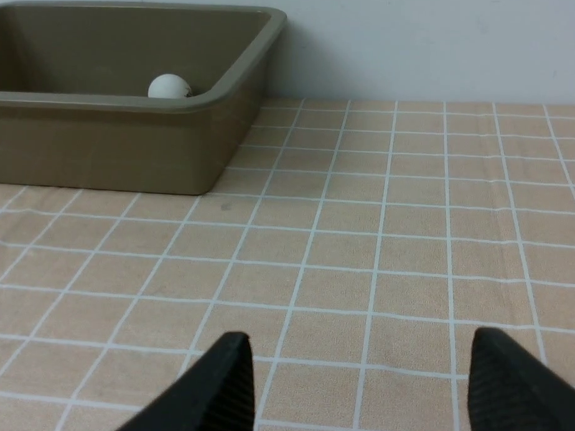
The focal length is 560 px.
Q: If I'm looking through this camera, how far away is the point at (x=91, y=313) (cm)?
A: 35.3 centimeters
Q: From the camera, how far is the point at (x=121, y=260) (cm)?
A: 39.2 centimeters
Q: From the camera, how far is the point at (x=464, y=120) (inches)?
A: 20.8 inches
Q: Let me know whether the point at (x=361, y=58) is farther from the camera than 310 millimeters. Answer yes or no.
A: yes
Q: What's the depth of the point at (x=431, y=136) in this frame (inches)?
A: 19.9 inches
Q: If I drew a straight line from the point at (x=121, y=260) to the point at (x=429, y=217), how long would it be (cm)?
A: 21.6 centimeters
